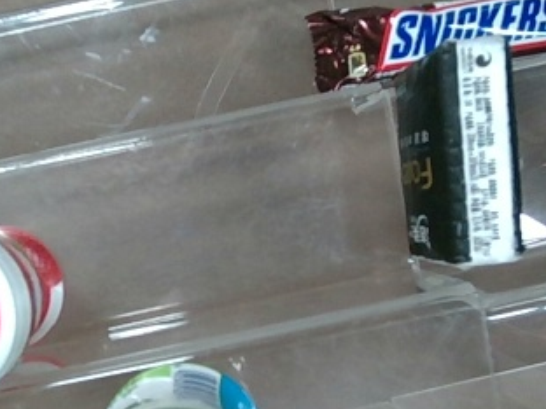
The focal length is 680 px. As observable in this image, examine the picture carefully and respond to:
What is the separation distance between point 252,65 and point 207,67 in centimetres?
2.4

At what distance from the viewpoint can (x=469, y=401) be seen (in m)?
0.222

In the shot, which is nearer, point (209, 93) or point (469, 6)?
point (469, 6)

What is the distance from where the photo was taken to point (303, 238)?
1.032ft

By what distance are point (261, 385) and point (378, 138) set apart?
131 millimetres

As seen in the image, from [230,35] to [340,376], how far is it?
0.214 m

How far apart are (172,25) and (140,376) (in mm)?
222

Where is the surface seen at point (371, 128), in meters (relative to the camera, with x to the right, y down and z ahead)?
(0.042, -0.032, 0.298)

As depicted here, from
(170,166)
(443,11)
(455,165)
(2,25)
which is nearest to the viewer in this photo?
(455,165)

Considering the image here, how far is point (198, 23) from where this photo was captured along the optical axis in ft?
1.201

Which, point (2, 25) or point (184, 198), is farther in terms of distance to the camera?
point (2, 25)

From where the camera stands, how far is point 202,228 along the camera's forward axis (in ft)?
1.017

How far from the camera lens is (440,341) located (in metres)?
0.221

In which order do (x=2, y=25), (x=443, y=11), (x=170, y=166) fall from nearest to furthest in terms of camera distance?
(x=170, y=166) < (x=443, y=11) < (x=2, y=25)

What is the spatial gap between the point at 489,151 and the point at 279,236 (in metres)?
0.113

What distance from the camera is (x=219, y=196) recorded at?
12.02 inches

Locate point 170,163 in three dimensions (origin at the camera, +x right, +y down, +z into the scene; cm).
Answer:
(-4.5, -1.8, 29.5)

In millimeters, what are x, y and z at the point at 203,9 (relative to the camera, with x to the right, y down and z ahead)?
(-37, -103, 367)

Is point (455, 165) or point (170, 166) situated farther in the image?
point (170, 166)

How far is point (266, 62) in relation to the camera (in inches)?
14.53

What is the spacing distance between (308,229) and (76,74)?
152 millimetres

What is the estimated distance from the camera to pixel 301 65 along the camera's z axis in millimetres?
371

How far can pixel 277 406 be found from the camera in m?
0.214
